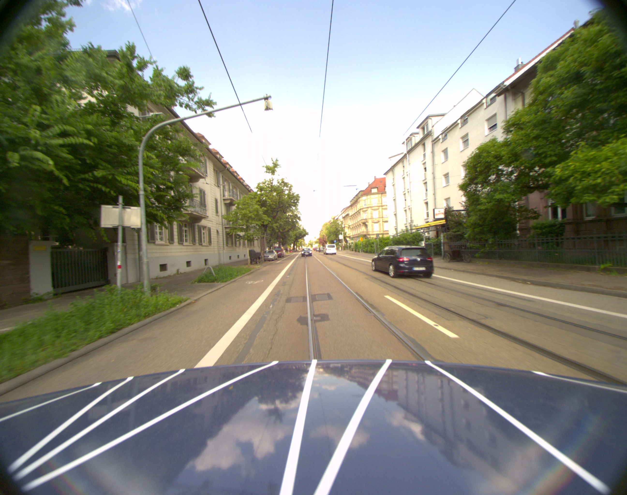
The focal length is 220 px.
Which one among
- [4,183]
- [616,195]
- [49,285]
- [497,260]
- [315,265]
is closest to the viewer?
[4,183]

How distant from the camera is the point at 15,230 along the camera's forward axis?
6.09m

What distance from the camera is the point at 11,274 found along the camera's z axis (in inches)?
264

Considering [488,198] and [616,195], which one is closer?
[616,195]

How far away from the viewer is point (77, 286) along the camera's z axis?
35.7 ft

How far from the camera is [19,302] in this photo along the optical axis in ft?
22.5

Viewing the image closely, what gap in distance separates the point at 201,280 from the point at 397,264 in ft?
30.9

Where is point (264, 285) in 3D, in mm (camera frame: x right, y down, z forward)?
(-2371, 1698, 10436)

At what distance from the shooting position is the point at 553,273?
9781mm

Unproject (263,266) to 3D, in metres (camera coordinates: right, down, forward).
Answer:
(-5.05, 1.59, 21.51)

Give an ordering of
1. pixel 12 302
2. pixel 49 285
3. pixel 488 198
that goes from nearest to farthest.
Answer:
pixel 12 302, pixel 49 285, pixel 488 198

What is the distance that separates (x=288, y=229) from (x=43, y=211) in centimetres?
3532

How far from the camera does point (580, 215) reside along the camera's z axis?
12228 millimetres

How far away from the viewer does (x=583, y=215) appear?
40.1 ft

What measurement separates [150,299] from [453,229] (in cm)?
1893

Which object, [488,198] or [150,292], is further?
[488,198]

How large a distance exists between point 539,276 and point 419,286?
5.84 meters

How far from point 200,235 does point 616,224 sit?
2573 cm

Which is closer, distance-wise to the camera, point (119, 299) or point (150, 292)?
point (119, 299)

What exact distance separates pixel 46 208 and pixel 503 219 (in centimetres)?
1975

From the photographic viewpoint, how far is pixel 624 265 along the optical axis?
904 centimetres

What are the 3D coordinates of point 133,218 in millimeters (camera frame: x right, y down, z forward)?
(-5743, -1010, 6983)

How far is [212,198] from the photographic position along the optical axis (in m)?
21.8
